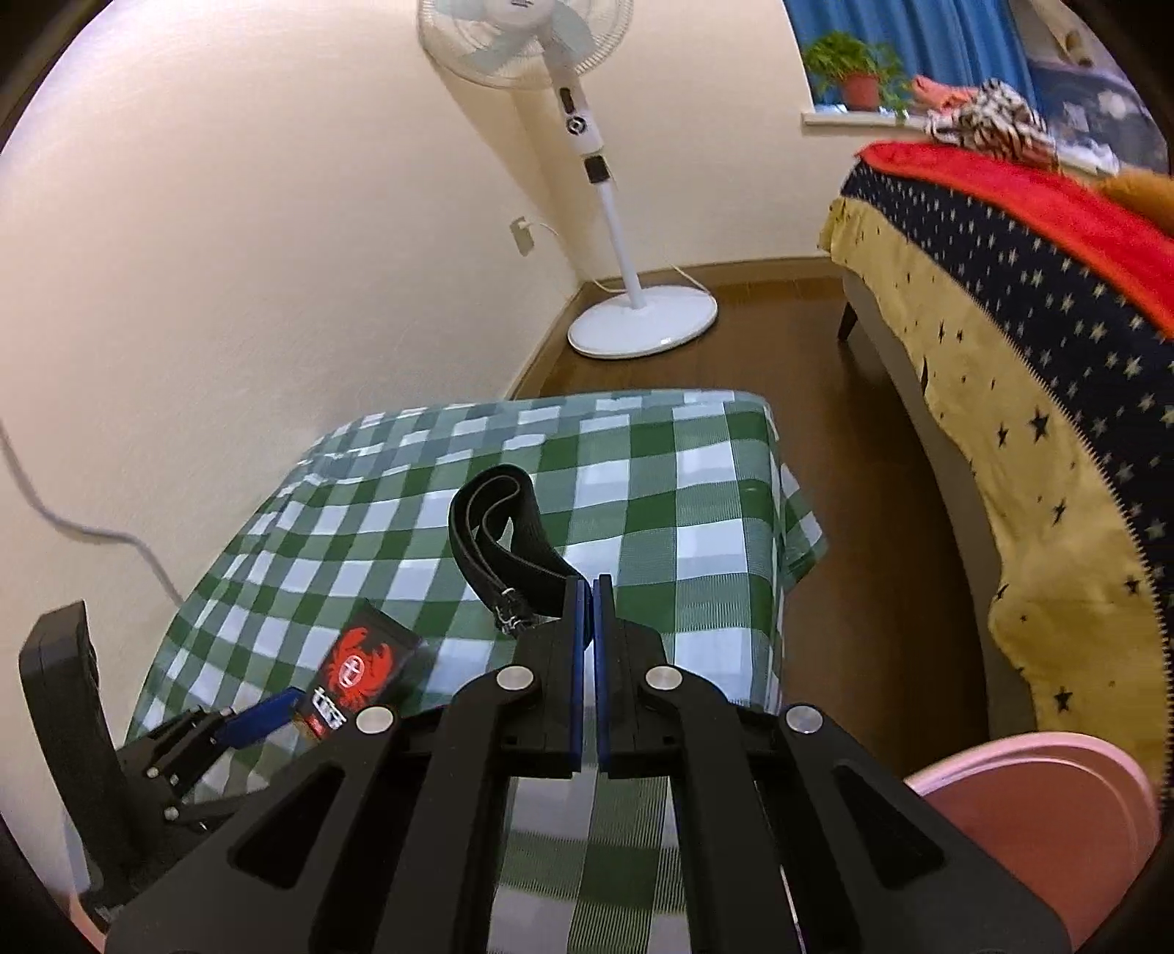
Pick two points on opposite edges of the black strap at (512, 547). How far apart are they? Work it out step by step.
Physical size ≈ 3.1 cm
Edge pixels: (463, 573), (544, 531)
Size in the image = √((544 − 463)² + (573 − 531)²) = 91 px
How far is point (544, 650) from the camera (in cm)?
9.1
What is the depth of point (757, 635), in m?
0.170
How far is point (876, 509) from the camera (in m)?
0.592
